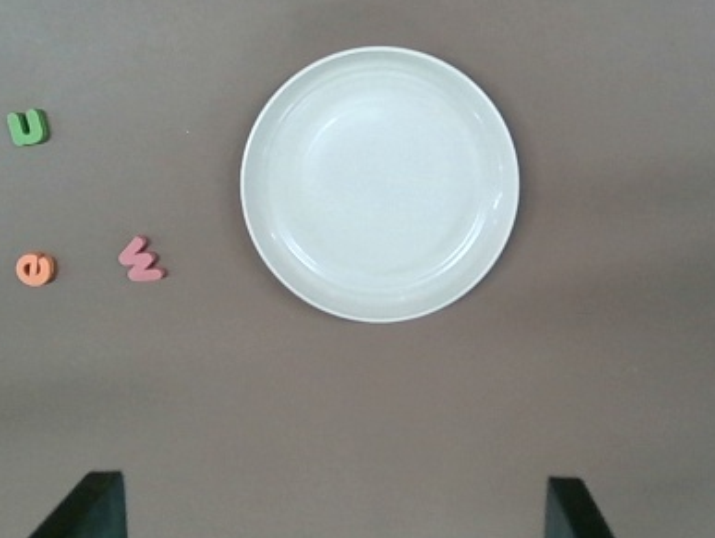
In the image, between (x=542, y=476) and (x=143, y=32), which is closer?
(x=143, y=32)

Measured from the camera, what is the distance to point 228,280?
557 millimetres

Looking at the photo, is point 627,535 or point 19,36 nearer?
point 19,36

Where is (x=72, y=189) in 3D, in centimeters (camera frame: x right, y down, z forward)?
(-21.3, -6.0, 54.3)

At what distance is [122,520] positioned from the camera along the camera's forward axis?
0.533ft

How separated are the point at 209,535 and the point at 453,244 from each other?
1.055 feet

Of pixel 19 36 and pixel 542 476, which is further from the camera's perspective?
pixel 542 476

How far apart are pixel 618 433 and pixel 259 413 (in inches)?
11.43

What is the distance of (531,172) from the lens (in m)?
0.524

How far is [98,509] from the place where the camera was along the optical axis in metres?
0.140

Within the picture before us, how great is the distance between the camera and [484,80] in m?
0.508

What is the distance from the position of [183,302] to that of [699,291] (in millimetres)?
400

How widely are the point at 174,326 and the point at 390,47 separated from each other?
0.887 feet

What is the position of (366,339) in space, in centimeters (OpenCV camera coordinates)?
(0.8, 5.4, 56.5)

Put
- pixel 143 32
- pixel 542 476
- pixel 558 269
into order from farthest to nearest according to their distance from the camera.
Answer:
1. pixel 542 476
2. pixel 558 269
3. pixel 143 32

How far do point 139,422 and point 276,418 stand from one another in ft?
0.364

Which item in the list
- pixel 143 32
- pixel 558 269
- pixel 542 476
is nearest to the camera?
pixel 143 32

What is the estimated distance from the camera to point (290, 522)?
61.1 cm

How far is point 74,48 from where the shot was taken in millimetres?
515

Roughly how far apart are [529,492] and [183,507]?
28.7cm

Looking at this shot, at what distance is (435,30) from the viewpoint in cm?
50.1

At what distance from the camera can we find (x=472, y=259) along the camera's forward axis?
53.1cm

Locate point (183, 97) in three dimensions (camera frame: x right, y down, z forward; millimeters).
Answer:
(-126, -126, 521)
